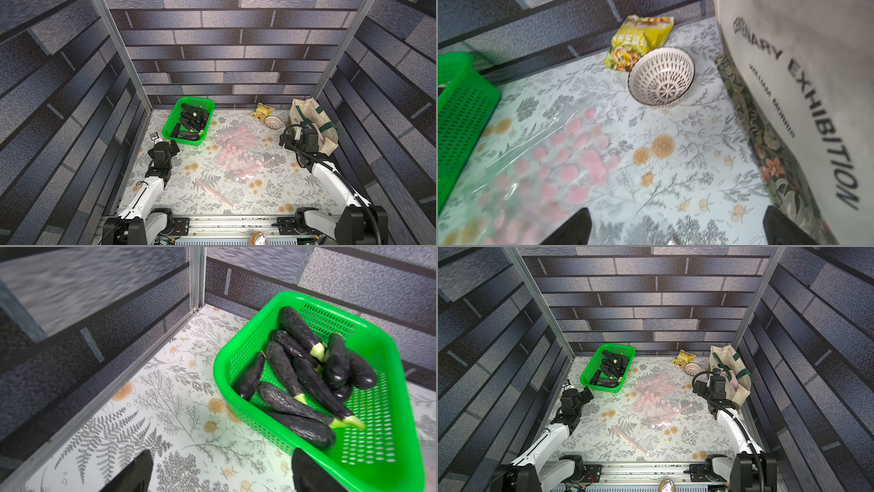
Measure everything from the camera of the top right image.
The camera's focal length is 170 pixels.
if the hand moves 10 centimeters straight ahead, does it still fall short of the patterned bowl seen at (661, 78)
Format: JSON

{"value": true}

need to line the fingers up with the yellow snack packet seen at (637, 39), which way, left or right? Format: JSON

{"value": "left"}

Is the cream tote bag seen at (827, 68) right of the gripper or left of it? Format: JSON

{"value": "right"}

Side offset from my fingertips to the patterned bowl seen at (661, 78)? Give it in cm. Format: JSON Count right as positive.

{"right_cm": -3.0}

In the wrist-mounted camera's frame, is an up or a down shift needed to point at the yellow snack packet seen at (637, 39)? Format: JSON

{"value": "up"}

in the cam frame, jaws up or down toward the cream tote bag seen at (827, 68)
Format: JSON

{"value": "up"}

